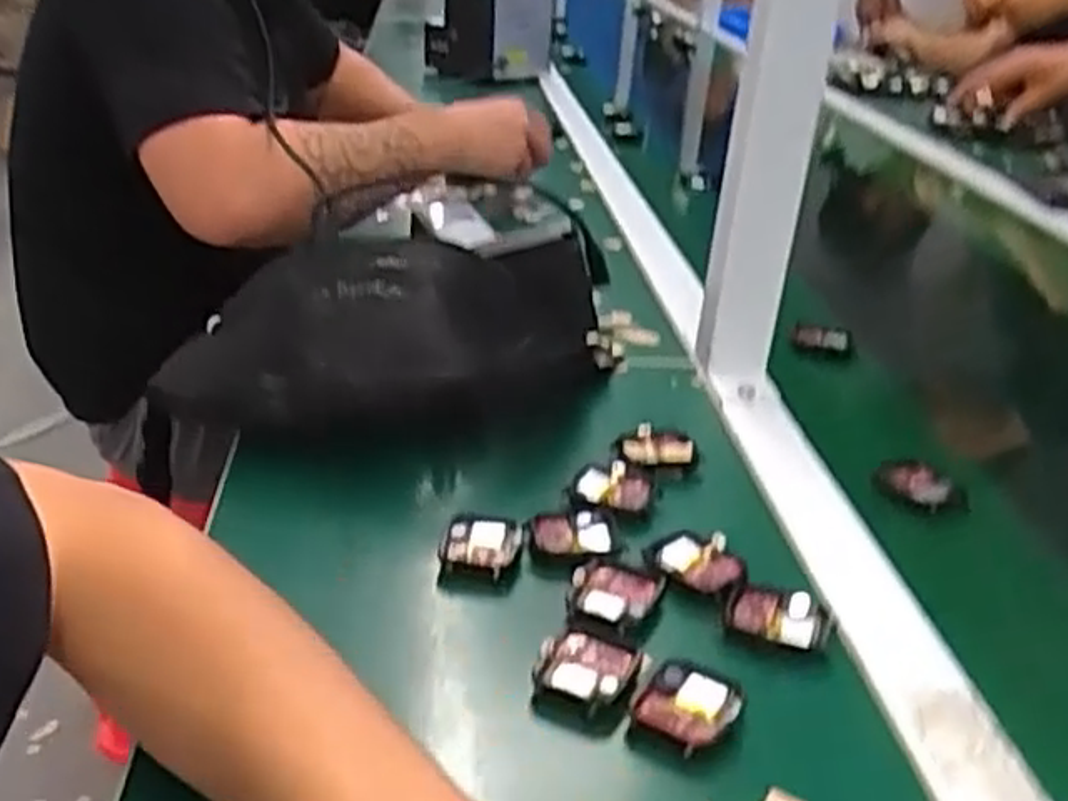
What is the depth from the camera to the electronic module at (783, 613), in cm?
47.4
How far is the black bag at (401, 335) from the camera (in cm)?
66.6
